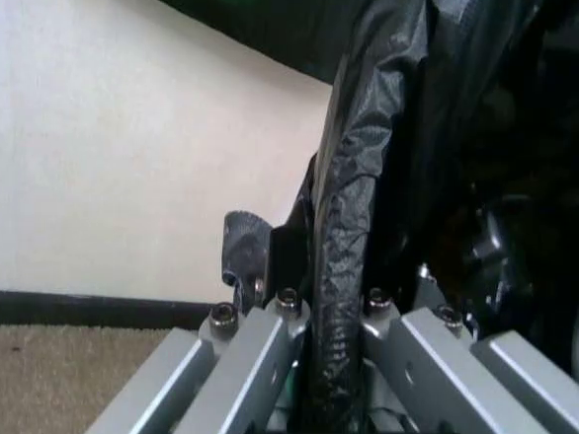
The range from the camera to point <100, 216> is 41 cm.
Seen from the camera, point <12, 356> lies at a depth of 43 cm.
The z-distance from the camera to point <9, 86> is 30 cm.
